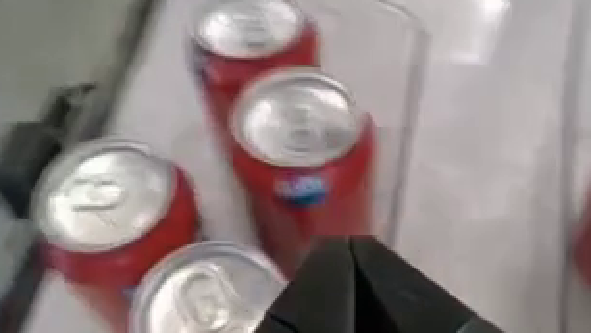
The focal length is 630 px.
Depth of the spot at <582, 253> from the viewer? Answer: 32.5 cm
Depth of the spot at <303, 297> from the viewer? Answer: 8.0 cm
Depth of the spot at <538, 124> from the viewer? Answer: 41.1 cm
Depth of the spot at <528, 60> from the viewer? Answer: 44.6 cm
Depth of the spot at <220, 156> from the viewer? Answer: 41.3 cm
Depth of the spot at <33, 258> from the viewer? Answer: 37.5 cm
Please tell me the depth of the spot at <318, 18> as seen from the camera. Answer: 48.7 cm
Measure the straight-line distance from the spot at <318, 18> to the spot at <582, 253>. Answer: 26.3 cm
